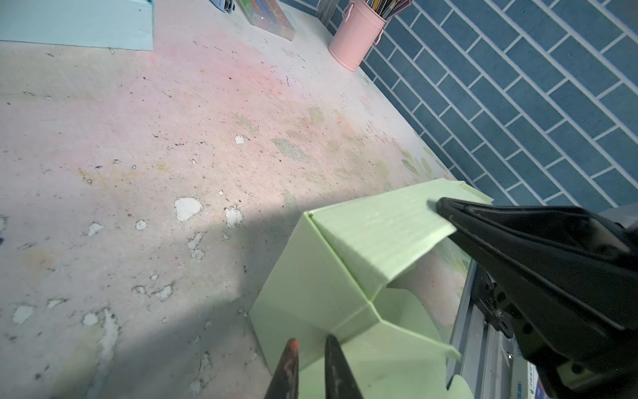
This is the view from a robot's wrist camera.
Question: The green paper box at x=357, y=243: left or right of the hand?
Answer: For the green paper box at x=357, y=243, it's right.

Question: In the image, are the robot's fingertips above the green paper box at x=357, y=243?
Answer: No.

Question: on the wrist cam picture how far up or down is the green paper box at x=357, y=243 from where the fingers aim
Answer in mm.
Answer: 41 mm up in the tool frame.

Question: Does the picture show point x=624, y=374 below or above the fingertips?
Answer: In the picture, point x=624, y=374 is below the fingertips.

